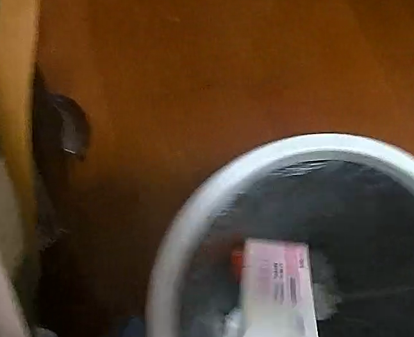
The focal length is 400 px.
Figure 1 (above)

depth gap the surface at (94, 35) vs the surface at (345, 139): 34.7 centimetres
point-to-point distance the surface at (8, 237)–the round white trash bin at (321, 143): 23.5 centimetres
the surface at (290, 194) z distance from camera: 32.7 centimetres
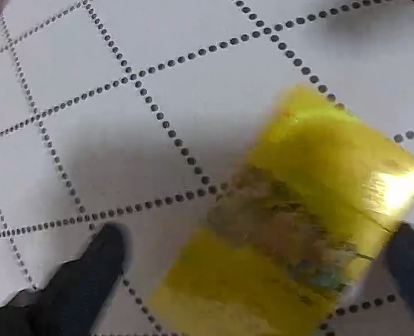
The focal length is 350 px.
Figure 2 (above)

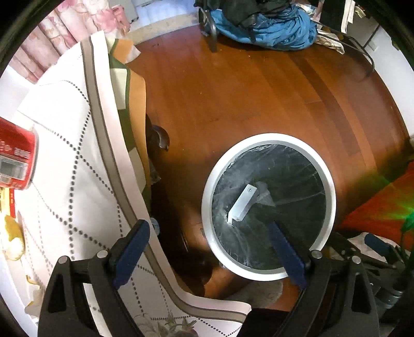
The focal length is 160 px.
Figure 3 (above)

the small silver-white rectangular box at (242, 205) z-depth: 45.2 centimetres
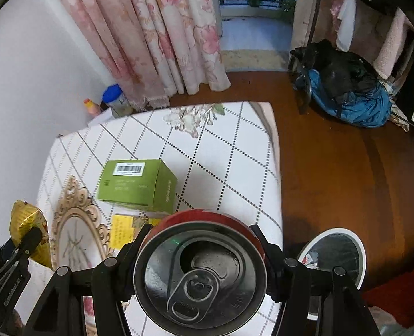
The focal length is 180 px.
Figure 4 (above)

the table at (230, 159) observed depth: 27.0 centimetres
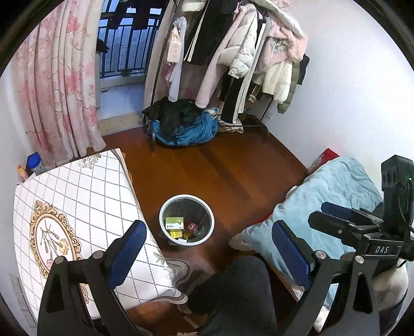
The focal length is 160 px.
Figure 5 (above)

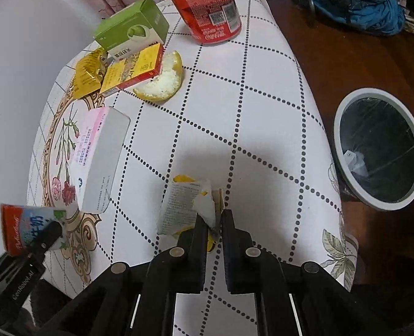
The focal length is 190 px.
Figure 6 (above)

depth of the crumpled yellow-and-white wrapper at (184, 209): 13.4 centimetres
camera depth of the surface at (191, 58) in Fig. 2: 13.2 centimetres
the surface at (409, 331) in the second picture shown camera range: 9.7 centimetres
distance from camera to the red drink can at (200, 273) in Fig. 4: 5.6 centimetres
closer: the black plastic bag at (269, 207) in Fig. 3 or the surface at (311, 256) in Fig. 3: the surface at (311, 256) in Fig. 3
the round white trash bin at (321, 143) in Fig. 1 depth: 26.6 centimetres
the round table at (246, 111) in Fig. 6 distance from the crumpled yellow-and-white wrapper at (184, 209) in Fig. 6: 9.7 centimetres
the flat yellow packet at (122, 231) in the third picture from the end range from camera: 23.7 centimetres
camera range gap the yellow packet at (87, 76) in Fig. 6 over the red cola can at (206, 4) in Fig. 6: 9.1 centimetres
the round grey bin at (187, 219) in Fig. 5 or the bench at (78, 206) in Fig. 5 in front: the bench
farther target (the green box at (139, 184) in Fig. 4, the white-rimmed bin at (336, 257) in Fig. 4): the white-rimmed bin
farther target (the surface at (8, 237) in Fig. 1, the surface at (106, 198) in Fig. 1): the surface at (106, 198) in Fig. 1
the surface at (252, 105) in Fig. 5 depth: 195.5 centimetres
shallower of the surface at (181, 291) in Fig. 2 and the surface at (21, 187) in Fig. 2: the surface at (181, 291) in Fig. 2
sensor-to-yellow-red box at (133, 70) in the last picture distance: 21.5 centimetres
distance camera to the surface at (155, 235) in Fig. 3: 19.5 centimetres
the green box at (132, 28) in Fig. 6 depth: 18.8 centimetres
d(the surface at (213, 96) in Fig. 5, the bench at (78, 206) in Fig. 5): 162.5 centimetres
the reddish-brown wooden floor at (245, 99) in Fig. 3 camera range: 56.1 centimetres
